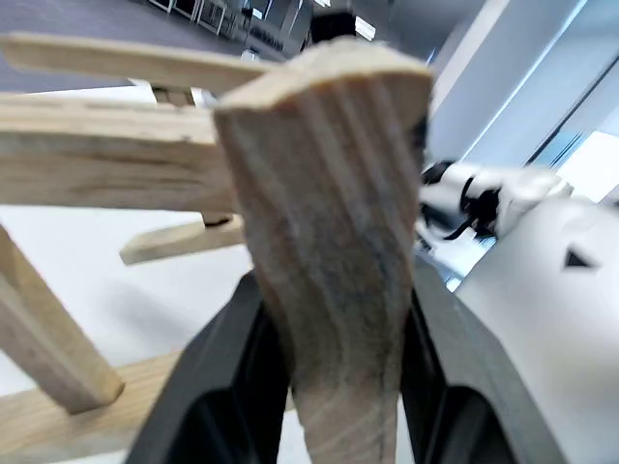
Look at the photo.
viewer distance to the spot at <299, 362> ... 0.067 m
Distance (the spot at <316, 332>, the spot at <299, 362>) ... 0.010 m
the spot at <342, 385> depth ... 0.070 m
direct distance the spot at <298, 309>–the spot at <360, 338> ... 0.015 m
